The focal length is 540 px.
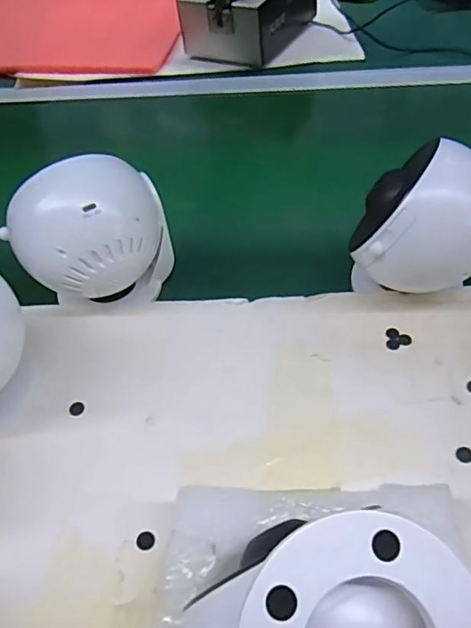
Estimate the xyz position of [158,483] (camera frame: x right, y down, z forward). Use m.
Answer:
(-0.047, 0.104, 0.334)

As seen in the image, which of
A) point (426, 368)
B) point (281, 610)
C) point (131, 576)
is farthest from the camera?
point (426, 368)

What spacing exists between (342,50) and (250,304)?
1.628 feet

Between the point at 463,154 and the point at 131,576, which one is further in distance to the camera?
the point at 463,154

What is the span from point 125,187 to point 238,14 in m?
0.442

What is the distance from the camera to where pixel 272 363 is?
387 millimetres

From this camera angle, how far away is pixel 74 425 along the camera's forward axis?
1.221 ft

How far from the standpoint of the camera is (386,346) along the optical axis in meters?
0.393

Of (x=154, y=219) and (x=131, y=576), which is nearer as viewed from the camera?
(x=131, y=576)

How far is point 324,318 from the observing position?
16.10 inches

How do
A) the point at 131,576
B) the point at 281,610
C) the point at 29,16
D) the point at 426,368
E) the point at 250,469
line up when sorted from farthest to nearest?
the point at 29,16 > the point at 426,368 > the point at 250,469 > the point at 131,576 > the point at 281,610

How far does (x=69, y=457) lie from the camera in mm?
358

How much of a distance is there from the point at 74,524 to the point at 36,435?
0.240ft

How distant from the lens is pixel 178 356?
15.46 inches

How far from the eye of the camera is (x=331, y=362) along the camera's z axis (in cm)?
38.7

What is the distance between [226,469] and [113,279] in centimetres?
16.2

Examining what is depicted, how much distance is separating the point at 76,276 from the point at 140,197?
7.2 cm

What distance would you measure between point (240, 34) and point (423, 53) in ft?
0.811

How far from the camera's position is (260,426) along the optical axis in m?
0.358

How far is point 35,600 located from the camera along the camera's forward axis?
299mm

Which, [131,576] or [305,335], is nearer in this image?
[131,576]

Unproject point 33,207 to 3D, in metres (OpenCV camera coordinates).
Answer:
(-0.137, -0.072, 0.368)

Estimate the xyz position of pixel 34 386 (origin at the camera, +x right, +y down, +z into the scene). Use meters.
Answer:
(-0.144, 0.052, 0.391)
